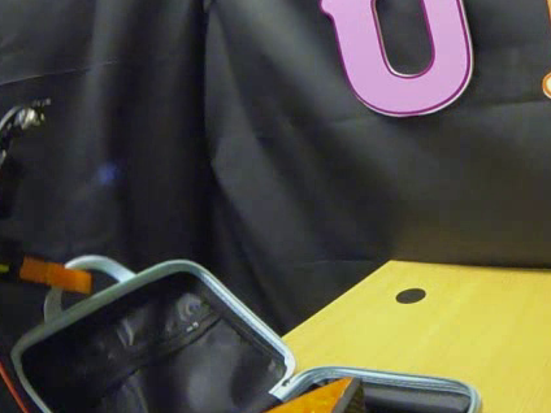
> How far would I have to move to get from point (447,4) to point (186,61) in a straight line? Answer in mm. Format: JSON
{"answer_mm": 633}
> Quick check: how far is point (538,399) from point (389,246)? Answer in mm. Format: JSON
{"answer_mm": 513}
> the camera and point (347,85) more than 400 mm apart? Format: JSON
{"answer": true}
> Please determine whether point (389,246) is closer to the camera than point (447,4). Format: JSON
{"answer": false}
